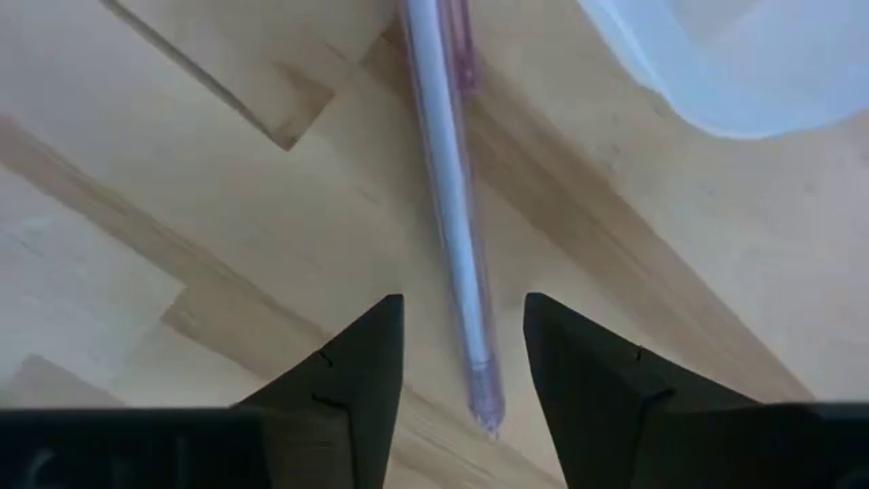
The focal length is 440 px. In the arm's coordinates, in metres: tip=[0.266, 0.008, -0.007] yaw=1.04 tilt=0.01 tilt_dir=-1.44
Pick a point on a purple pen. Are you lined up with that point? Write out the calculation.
Purple pen: pixel (441, 83)
Where the gripper would land: (476, 315)
Offset right in the image ~ -0.009 m
Offset up in the image ~ 0.054 m
Image right, in the arm's axes = (cos(yaw), sin(yaw)) = (cos(1.04), sin(1.04)) = (0.506, 0.862)
Image up, in the arm's axes = (-sin(yaw), cos(yaw)) = (-0.862, 0.506)
Move = offset right * image right + offset up * image up = -0.009 * (0.506, 0.862) + 0.054 * (-0.862, 0.506) = (-0.051, 0.020) m
Goal = tip + move = (0.266, 0.008) + (-0.051, 0.020) = (0.215, 0.028) m
Length of the move = sqrt((-0.051)**2 + 0.020**2) = 0.055 m
Lined up (within 0.02 m)? 0.055 >= 0.02, so no
